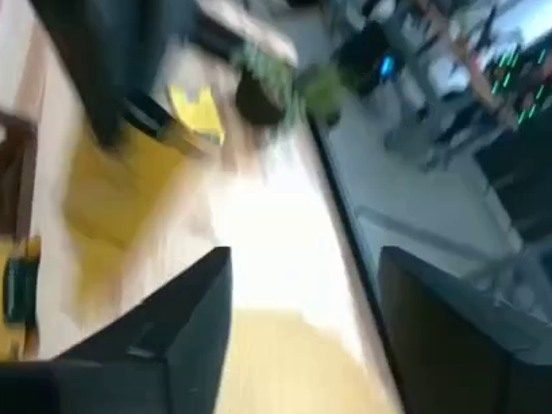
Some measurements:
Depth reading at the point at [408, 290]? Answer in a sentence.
Seen from the camera, the point at [408, 290] lies at a depth of 0.09 m.
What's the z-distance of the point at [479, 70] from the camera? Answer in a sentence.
From the lens, the point at [479, 70] is about 3.26 m away.
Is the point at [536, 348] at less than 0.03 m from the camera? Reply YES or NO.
NO
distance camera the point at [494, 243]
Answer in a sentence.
The camera's distance to the point at [494, 243] comes out to 4.31 m.
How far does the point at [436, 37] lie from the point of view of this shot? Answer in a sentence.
The point at [436, 37] has a depth from the camera of 3.64 m.
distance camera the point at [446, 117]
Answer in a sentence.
The camera is separated from the point at [446, 117] by 3.41 m.
